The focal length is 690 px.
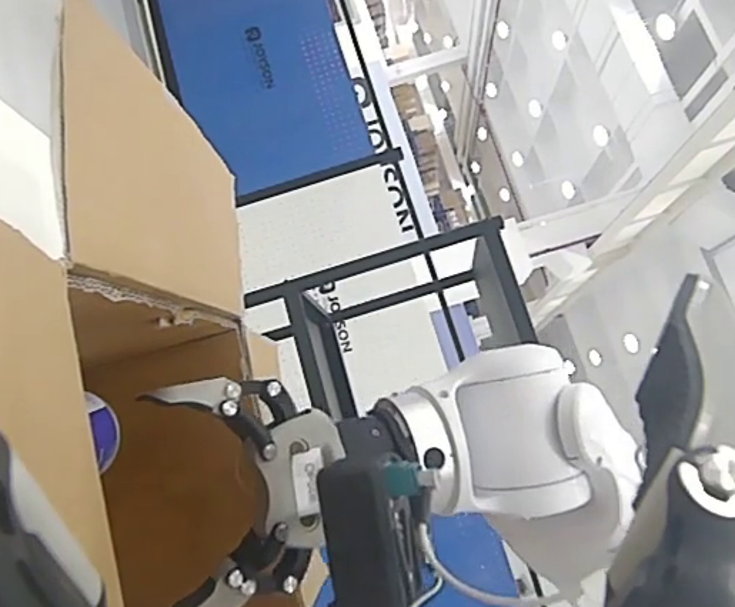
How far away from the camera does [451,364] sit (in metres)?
3.188

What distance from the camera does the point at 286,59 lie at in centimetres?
339.8

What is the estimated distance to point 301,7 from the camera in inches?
136.00

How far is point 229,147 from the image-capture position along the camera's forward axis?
10.952 feet

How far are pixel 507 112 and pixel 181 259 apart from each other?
229.59 inches

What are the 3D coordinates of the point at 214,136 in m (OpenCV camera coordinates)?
(-0.765, -0.834, 3.355)

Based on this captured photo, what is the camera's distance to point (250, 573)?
38.0 cm

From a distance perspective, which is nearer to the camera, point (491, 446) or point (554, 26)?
point (491, 446)

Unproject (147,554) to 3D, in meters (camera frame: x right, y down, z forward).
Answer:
(-0.164, 0.187, 0.514)

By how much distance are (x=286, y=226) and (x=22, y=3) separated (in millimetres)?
1471

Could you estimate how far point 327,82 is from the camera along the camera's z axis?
3.354 m

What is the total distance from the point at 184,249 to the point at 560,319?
21.106 ft

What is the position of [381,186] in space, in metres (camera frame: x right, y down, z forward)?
(0.067, -0.558, 3.242)

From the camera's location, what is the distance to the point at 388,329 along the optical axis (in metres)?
3.215

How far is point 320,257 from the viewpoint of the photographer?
10.498 ft

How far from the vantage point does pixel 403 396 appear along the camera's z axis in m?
0.428

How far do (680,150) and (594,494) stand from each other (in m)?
5.415

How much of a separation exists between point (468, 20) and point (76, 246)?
561.2 cm

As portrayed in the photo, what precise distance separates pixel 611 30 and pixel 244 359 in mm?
5555

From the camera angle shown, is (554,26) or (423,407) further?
(554,26)
